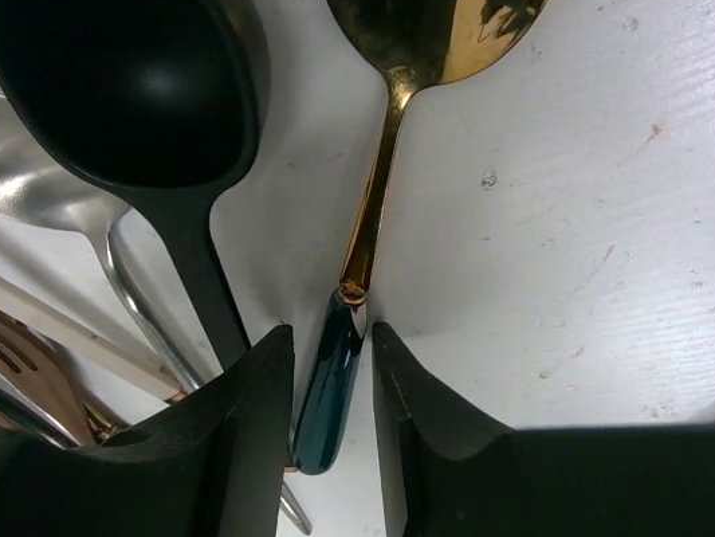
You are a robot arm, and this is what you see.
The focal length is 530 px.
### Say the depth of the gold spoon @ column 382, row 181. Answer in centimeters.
11.8 cm.

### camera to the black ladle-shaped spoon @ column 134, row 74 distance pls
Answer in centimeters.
9.4 cm.

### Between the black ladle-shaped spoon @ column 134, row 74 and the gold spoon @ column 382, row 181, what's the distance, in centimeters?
5.4 cm.

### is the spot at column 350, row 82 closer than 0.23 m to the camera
Yes.

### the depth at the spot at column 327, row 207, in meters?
0.127 m.

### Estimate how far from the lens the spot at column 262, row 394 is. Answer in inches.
3.8 in.

